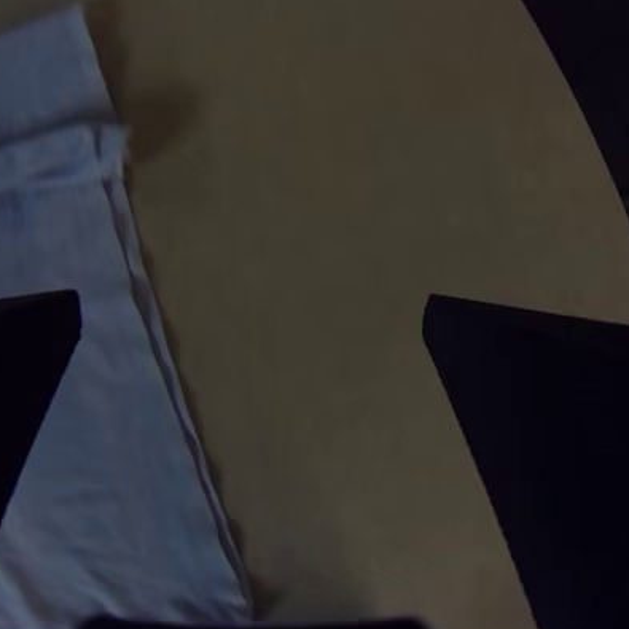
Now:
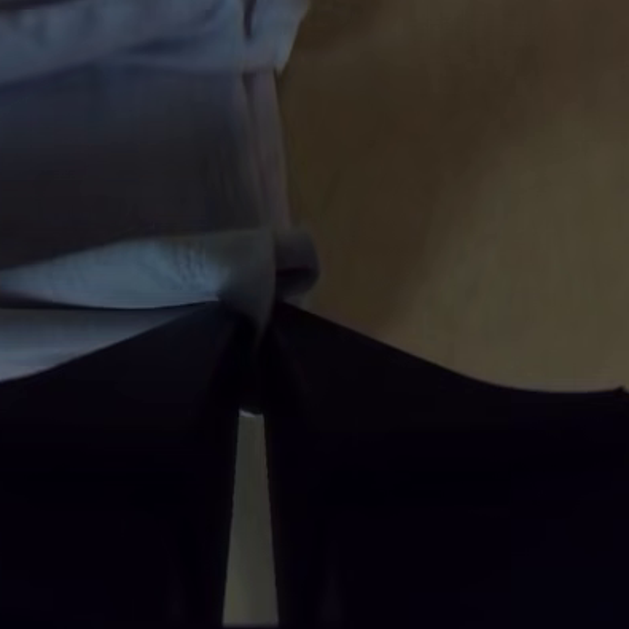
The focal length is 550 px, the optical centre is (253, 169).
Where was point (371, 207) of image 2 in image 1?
[195, 249]
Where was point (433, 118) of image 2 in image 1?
[227, 187]
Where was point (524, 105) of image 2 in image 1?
[289, 167]
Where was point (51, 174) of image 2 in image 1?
out of view
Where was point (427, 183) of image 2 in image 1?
[229, 229]
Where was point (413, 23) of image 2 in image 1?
[206, 131]
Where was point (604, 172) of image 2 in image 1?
[359, 198]
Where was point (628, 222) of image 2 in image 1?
[388, 227]
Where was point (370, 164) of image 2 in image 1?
[189, 223]
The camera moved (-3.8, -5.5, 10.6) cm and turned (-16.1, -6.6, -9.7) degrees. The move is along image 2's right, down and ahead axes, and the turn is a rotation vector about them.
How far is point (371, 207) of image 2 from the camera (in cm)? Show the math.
Same point in image 1: (195, 249)
Lens distortion: small
Corrected for the turn = (195, 249) rotated by (16.1, 6.6, 9.7) degrees = (259, 88)
Disparity in y = 88 - 207 = -119 px
Pixels from centre = 88 - 169 = -81 px
Depth = (focal length × move down - pixels from centre × move ahead) / disparity = (550 × (-5.5) - (-81) × 10.6) / (-119) = (-3025 - (-858.6)) / (-119) = -2166.4 / (-119) = 18.2 cm
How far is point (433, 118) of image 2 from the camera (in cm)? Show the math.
Same point in image 1: (227, 187)
Lens distortion: too large to triangulate
Depth by eye ≈ 18.5 cm
